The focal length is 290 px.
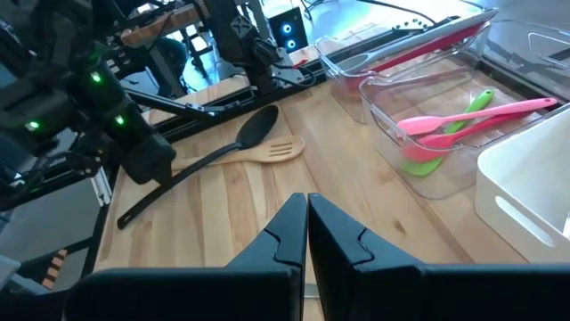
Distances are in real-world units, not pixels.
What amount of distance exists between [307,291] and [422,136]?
282 millimetres

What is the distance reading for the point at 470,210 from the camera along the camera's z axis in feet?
1.14

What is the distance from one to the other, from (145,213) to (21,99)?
10.15 inches

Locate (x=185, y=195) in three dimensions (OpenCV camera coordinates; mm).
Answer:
(-171, 65, 505)

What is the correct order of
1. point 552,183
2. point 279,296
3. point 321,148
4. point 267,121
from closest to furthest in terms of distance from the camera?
1. point 279,296
2. point 552,183
3. point 321,148
4. point 267,121

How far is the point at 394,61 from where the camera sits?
20.23 inches

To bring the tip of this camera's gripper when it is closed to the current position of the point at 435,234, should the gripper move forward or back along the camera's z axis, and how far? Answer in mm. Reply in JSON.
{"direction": "forward", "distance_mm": 232}

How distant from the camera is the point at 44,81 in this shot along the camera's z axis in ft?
1.02

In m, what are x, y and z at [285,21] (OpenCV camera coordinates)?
(0.014, -0.976, 2.073)

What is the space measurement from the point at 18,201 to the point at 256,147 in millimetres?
551

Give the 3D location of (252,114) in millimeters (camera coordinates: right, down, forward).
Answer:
(-66, -93, 619)

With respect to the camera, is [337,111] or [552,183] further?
[337,111]

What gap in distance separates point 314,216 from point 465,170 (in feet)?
1.23

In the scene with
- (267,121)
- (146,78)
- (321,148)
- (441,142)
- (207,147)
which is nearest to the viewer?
(441,142)

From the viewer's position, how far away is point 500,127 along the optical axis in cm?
41.4

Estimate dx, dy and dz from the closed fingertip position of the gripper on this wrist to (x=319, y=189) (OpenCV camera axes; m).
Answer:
(0.043, 0.028, 0.324)

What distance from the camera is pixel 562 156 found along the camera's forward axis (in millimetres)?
335

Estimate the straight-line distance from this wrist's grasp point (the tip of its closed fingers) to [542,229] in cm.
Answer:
25.8

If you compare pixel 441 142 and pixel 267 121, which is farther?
pixel 267 121

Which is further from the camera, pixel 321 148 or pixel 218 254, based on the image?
pixel 321 148

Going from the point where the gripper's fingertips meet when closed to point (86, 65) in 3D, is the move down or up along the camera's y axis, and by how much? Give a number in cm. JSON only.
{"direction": "up", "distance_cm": 12.5}

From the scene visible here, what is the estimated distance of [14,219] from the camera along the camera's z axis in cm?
197.2

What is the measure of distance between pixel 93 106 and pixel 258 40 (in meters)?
0.31

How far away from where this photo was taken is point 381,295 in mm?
49

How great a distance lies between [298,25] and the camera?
6.905 ft

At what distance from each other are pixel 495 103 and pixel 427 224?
24.7cm

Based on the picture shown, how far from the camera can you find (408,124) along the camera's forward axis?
45.6 cm
